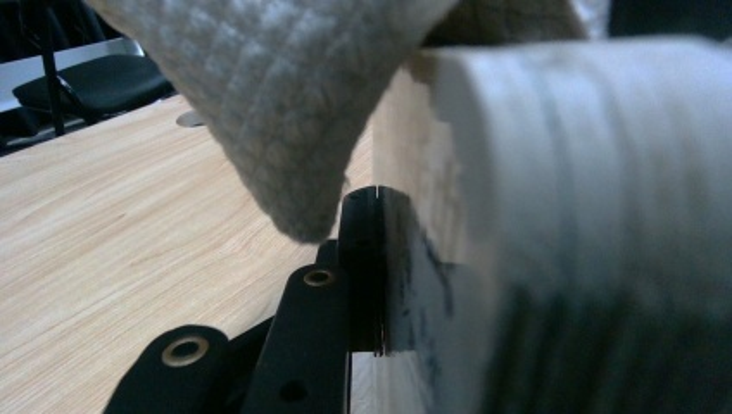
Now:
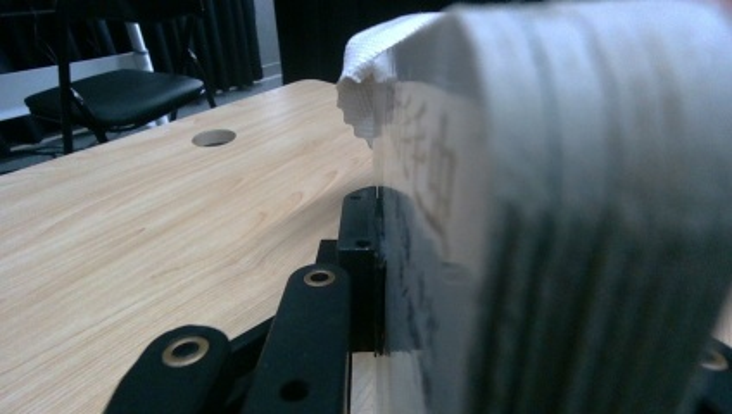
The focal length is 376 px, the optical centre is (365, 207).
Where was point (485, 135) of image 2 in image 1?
moved
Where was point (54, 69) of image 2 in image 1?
[40, 59]
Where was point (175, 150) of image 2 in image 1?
[158, 132]
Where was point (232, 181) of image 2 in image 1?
[217, 161]
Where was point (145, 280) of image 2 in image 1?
[125, 268]
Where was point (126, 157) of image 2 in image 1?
[108, 142]
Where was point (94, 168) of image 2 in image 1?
[73, 154]
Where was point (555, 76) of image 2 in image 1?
moved
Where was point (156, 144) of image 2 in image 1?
[138, 126]
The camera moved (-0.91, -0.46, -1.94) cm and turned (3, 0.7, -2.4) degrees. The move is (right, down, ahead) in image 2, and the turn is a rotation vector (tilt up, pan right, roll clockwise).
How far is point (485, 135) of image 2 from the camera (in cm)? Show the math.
Same point in image 1: it moved, so can't triangulate
Depth ≈ 4.2 cm
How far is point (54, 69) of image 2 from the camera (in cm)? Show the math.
Same point in image 1: (40, 59)
Lens distortion: small
With the camera's turn undone = (40, 59) rotated by (-3, -0.7, 2.4) degrees = (45, 67)
Disparity in x = 45 − 54 = -9 px, too small to triangulate
Depth ≈ 145.8 cm
